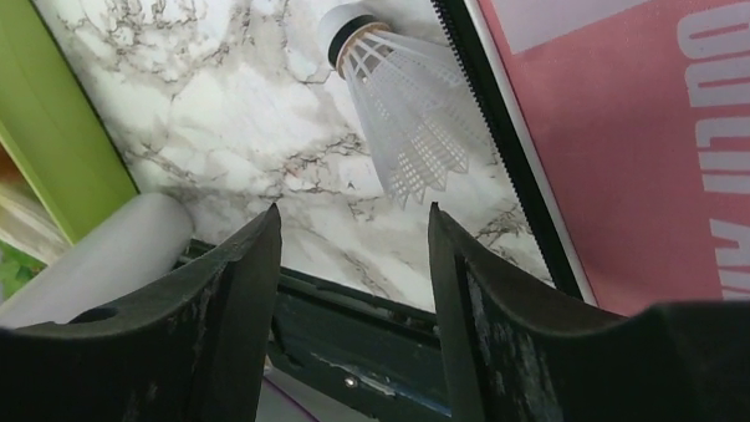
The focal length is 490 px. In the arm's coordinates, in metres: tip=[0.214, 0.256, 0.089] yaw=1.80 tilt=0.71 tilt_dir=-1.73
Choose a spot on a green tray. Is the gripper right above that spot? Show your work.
Green tray: at (29, 95)
Where the gripper would land: (472, 122)
Error right in the picture ≈ -0.365 m
Error up in the picture ≈ -0.083 m, after correcting for the viewing angle (in raw pixels, the point is above the landing spot)
Picture right, in the arm's axes = (cos(yaw), sin(yaw)) = (cos(1.80), sin(1.80)) = (-0.227, 0.974)
Picture up, in the arm's axes = (-sin(yaw), cos(yaw)) = (-0.974, -0.227)
Move = error right · picture right + error up · picture up = -0.365 · (-0.227, 0.974) + (-0.083) · (-0.974, -0.227) = (0.164, -0.337) m
Goal = tip + move = (0.214, 0.256) + (0.164, -0.337) = (0.378, -0.081) m
Length of the move = √(0.164² + (-0.337)²) = 0.375 m
Lined up (within 0.02 m)? 0.375 ≥ 0.02, so no
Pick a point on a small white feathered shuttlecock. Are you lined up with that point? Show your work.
Small white feathered shuttlecock: at (388, 60)
Where the gripper would land: (472, 122)
Error right in the picture ≈ -0.027 m
Error up in the picture ≈ 0.027 m
Picture right, in the arm's axes = (cos(yaw), sin(yaw)) = (cos(1.80), sin(1.80)) = (-0.227, 0.974)
Picture up, in the arm's axes = (-sin(yaw), cos(yaw)) = (-0.974, -0.227)
Move = error right · picture right + error up · picture up = -0.027 · (-0.227, 0.974) + 0.027 · (-0.974, -0.227) = (-0.020, -0.032) m
Goal = tip + move = (0.214, 0.256) + (-0.020, -0.032) = (0.194, 0.224) m
Length of the move = √((-0.020)² + (-0.032)²) = 0.038 m
Lined up (within 0.02 m)? 0.038 ≥ 0.02, so no
